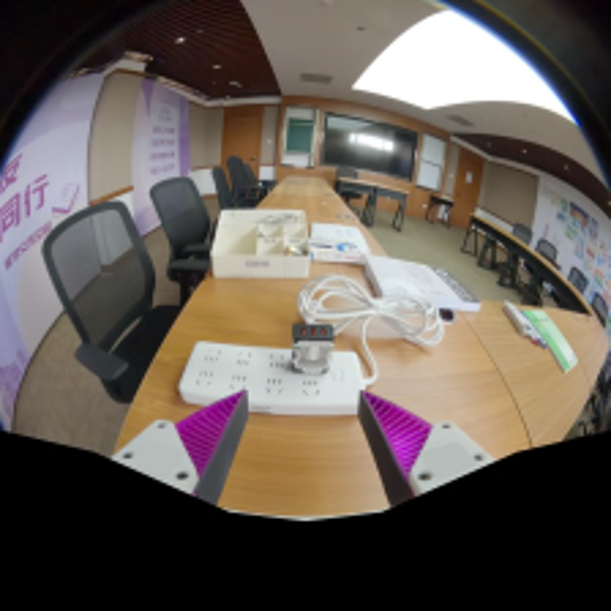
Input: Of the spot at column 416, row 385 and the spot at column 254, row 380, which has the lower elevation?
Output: the spot at column 416, row 385
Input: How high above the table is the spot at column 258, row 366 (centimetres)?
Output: approximately 2.6 cm
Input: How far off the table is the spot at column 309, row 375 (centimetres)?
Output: approximately 2.7 cm
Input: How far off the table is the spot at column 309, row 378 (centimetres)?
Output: approximately 2.7 cm
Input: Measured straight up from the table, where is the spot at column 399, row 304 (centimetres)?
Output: approximately 5.2 cm
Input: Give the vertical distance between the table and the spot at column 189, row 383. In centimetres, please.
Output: approximately 2.8 cm
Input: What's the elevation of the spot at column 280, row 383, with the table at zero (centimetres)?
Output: approximately 2.7 cm
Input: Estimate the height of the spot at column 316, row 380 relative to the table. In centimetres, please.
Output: approximately 2.7 cm
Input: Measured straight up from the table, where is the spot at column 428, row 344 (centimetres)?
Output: approximately 0.0 cm
